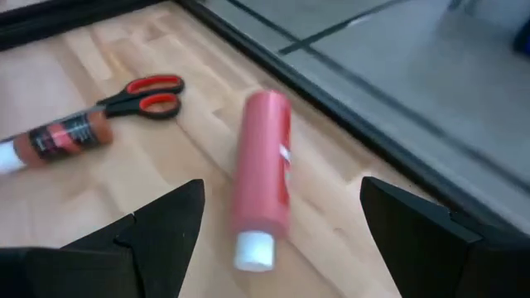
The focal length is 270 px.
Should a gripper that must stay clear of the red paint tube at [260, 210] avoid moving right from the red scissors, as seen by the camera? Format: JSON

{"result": "yes"}

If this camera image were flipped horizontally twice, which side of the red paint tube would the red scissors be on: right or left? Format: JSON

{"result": "left"}

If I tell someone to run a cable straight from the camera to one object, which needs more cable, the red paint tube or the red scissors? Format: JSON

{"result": "the red scissors"}

